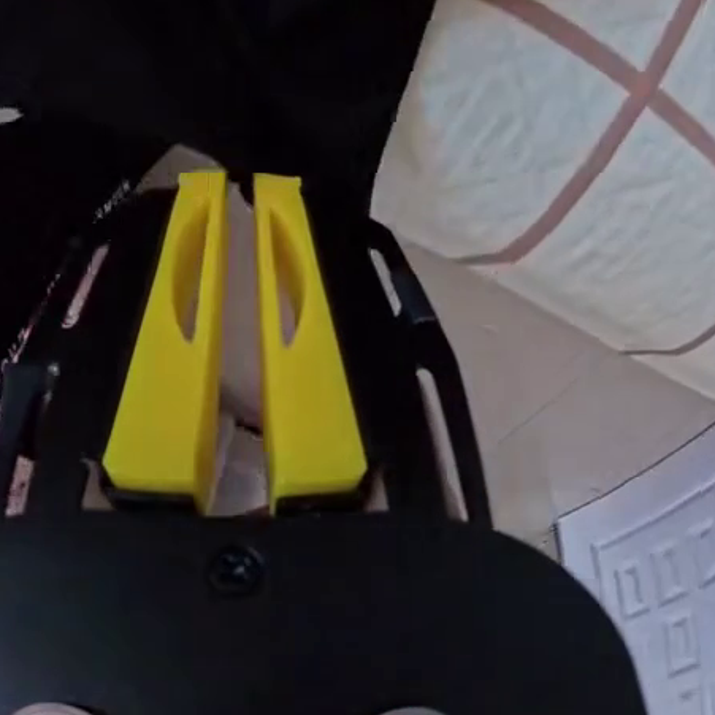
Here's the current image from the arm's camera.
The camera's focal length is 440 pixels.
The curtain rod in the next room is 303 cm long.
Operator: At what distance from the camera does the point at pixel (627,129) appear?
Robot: 17.5 cm
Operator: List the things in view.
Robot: yellow-fingered black gripper, pale striped fabric-like item, white object with raised rectangles, beige surface, dark area
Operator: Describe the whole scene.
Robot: A black gripper with two yellow fingers points at a beige surface. A very dark area fills the upper left, and a pale fabric-like item with brownish-pink crossing stripes is at the upper right. At the lower right is a white object with raised rectangular outlines.
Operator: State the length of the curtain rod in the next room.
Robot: The curtain rod in the next room is 303 cm long.
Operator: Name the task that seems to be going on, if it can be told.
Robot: unclear; perhaps reaching toward the dark area
